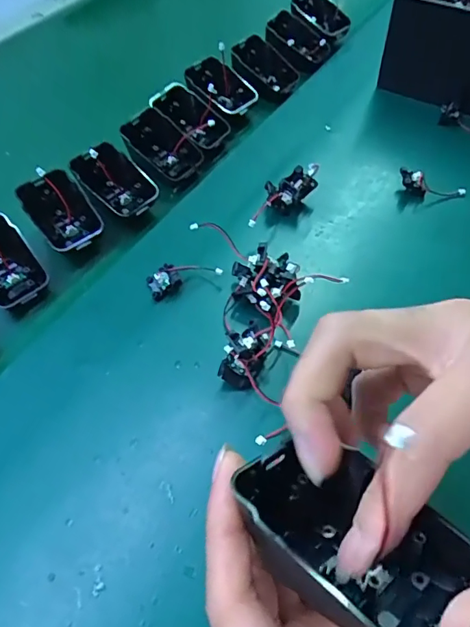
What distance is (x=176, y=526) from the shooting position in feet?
0.86

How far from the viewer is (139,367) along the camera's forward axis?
32.3 centimetres

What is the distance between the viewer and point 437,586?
145mm

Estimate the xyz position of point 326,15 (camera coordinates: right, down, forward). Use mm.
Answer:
(110, -355, 585)

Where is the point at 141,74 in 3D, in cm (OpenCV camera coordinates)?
(-21.3, -54.5, 112.2)

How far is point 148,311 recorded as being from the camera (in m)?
0.35

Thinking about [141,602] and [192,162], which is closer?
[141,602]

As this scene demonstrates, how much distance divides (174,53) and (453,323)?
1076mm

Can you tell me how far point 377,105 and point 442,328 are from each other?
37.9 cm

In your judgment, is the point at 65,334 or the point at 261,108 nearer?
the point at 65,334

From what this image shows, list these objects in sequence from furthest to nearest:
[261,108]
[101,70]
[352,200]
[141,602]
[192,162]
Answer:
[101,70]
[261,108]
[192,162]
[352,200]
[141,602]

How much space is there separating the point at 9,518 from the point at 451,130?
46.2 centimetres

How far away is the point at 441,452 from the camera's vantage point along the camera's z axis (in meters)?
0.14

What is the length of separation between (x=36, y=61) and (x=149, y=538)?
1175mm

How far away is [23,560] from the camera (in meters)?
0.26

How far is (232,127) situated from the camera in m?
0.48

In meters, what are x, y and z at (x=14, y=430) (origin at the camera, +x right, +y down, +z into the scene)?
(-0.135, 0.071, 0.300)

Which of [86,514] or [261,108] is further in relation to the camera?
[261,108]

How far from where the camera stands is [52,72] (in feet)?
3.72

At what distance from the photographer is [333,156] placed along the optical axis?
1.433ft

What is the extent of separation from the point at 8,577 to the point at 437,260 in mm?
348

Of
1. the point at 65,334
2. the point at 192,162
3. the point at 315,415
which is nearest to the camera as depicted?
the point at 315,415

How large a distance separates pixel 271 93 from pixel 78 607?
47.3 cm
